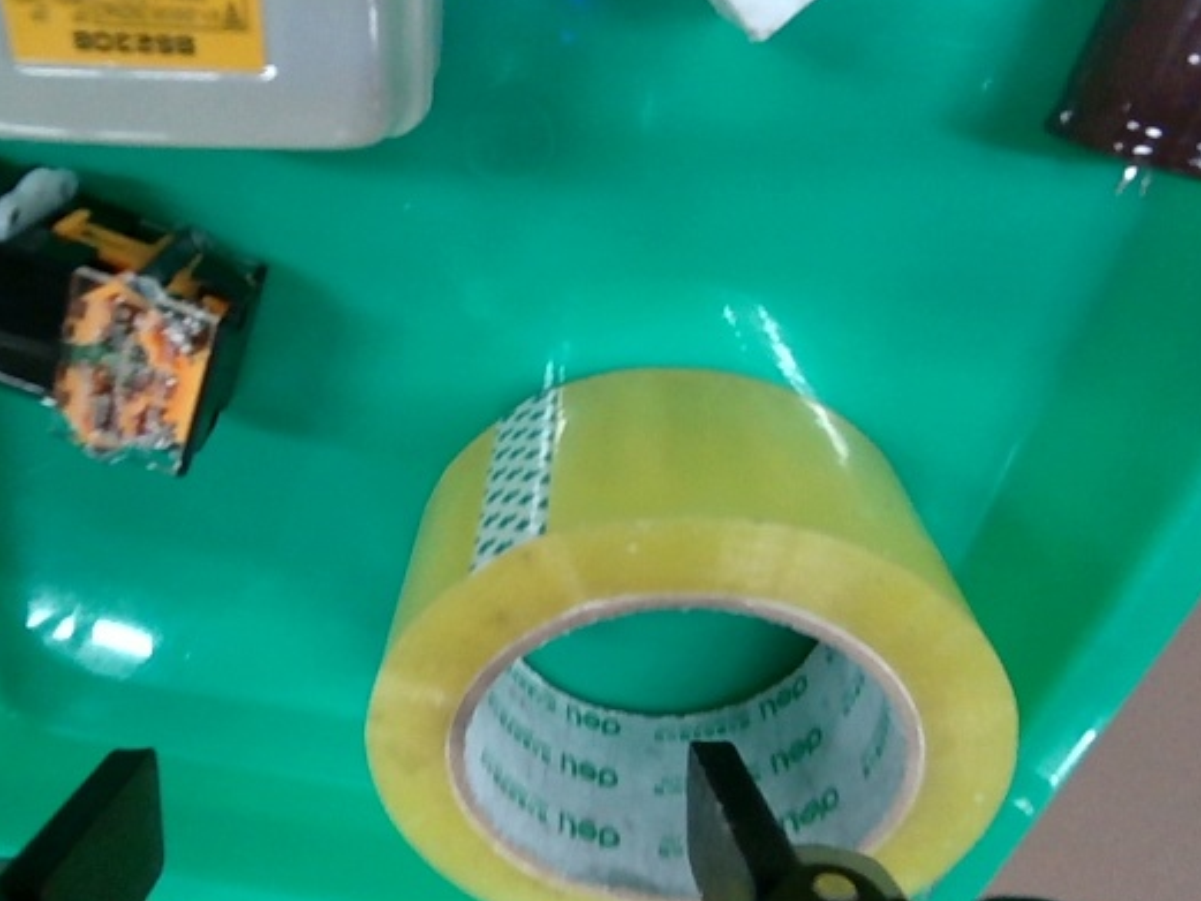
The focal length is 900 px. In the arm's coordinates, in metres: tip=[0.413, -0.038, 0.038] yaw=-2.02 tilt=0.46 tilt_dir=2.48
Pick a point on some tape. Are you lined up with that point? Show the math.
Tape: at (683, 625)
Where the gripper would land: (428, 762)
Error right in the picture: about 0.050 m
Error up in the picture: about -0.006 m (measured in the arm's xy plane; from this camera angle, the point appears above the landing spot)
Picture right, in the arm's axes = (cos(yaw), sin(yaw)) = (cos(-2.02), sin(-2.02)) = (-0.434, -0.901)
Picture up, in the arm's axes = (-sin(yaw), cos(yaw)) = (0.901, -0.434)
Move = error right * picture right + error up * picture up = 0.050 * (-0.434, -0.901) + (-0.006) * (0.901, -0.434) = (-0.027, -0.042) m
Goal = tip + move = (0.413, -0.038) + (-0.027, -0.042) = (0.386, -0.080) m
Distance to move = sqrt((-0.027)^2 + (-0.042)^2) = 0.050 m
Lined up (within 0.02 m)? 0.050 >= 0.02, so no
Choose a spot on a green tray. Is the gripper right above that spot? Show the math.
Green tray: at (409, 298)
Where the gripper would land: (428, 762)
Error right in the picture: about -0.006 m
Error up in the picture: about 0.073 m
Picture right, in the arm's axes = (cos(yaw), sin(yaw)) = (cos(-2.02), sin(-2.02)) = (-0.434, -0.901)
Picture up, in the arm's axes = (-sin(yaw), cos(yaw)) = (0.901, -0.434)
Move = error right * picture right + error up * picture up = -0.006 * (-0.434, -0.901) + 0.073 * (0.901, -0.434) = (0.068, -0.026) m
Goal = tip + move = (0.413, -0.038) + (0.068, -0.026) = (0.481, -0.064) m
Distance to move = sqrt(0.068^2 + (-0.026)^2) = 0.073 m
Lined up (within 0.02 m)? 0.073 >= 0.02, so no
